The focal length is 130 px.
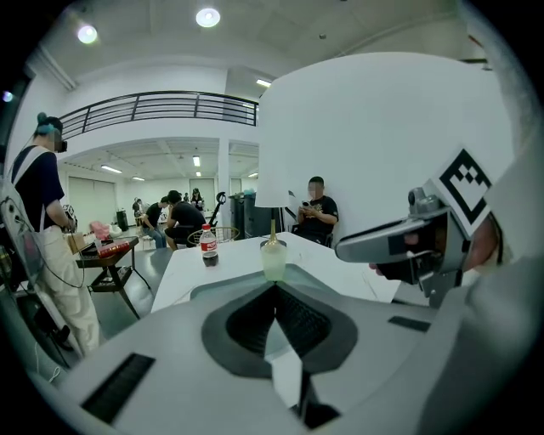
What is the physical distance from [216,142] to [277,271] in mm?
3325

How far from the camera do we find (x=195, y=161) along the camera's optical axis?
11.661ft

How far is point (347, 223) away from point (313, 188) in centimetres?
55.2

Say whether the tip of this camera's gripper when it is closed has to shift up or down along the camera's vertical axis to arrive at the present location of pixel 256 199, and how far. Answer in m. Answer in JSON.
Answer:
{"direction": "up", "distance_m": 0.136}

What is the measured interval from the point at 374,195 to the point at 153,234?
390.5 cm

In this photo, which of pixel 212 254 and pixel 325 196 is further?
pixel 325 196

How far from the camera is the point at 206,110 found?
7.675ft

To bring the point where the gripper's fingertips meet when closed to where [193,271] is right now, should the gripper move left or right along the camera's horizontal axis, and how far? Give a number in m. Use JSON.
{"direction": "left", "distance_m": 0.297}

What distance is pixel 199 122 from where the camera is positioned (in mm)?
2217

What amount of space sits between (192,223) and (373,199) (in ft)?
7.120

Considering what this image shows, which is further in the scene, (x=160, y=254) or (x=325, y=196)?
(x=160, y=254)

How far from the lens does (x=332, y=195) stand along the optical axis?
4.713 ft

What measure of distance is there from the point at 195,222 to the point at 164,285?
1.524 metres

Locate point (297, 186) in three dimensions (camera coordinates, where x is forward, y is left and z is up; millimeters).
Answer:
(1937, -366, 496)

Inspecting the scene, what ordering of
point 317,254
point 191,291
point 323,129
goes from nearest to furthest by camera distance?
point 191,291 → point 317,254 → point 323,129

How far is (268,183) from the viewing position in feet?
1.661

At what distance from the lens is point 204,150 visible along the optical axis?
3.308 m

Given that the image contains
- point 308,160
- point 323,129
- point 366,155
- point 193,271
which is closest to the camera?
point 193,271

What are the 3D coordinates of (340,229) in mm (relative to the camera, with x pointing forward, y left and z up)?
(1394, -779, -132)

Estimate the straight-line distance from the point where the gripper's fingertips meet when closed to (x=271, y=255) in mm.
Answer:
231

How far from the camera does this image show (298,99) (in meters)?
1.627

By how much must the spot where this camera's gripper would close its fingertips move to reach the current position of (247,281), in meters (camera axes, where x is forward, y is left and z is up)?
(0.257, 0.086, -0.141)

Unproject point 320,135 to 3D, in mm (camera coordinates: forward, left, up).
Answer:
(1443, -615, 1078)

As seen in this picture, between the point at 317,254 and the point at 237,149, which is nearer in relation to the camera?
the point at 317,254

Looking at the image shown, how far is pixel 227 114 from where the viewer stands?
8.345ft

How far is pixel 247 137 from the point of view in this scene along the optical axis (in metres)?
2.743

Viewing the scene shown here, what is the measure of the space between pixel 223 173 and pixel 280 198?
2.584 meters
